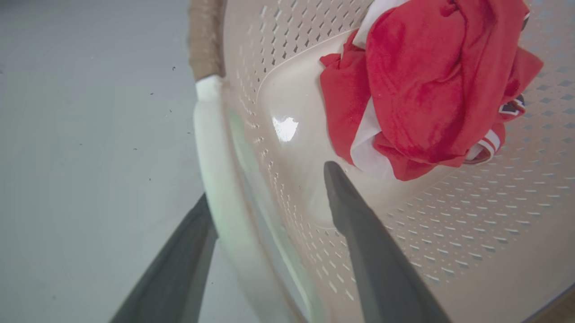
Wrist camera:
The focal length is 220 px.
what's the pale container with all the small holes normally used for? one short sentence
It is normally used for holding or carrying laundry.
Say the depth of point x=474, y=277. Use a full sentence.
Point x=474, y=277 has a depth from the camera of 14.9 cm.
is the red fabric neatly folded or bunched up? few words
bunched up, not folded
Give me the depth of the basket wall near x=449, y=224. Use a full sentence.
The distance between the lens and the basket wall near x=449, y=224 is 20.5 cm.
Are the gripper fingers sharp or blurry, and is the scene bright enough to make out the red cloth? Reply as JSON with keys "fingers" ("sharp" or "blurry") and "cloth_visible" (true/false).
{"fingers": "blurry", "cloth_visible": true}
